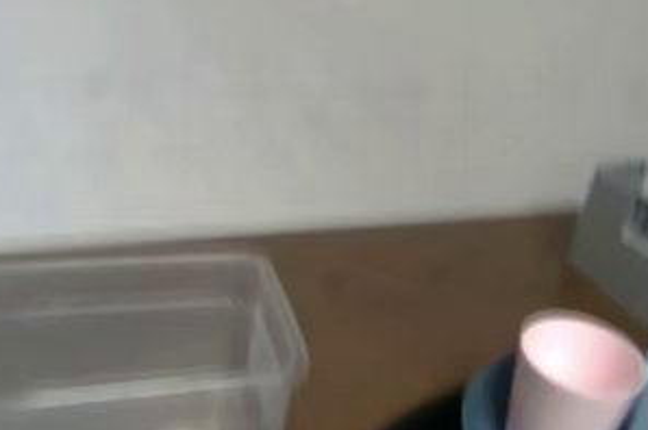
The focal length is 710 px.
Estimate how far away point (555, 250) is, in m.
0.732
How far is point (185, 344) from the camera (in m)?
0.470
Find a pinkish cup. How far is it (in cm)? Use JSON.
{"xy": [579, 365], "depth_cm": 44.8}
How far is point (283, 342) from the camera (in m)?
0.389
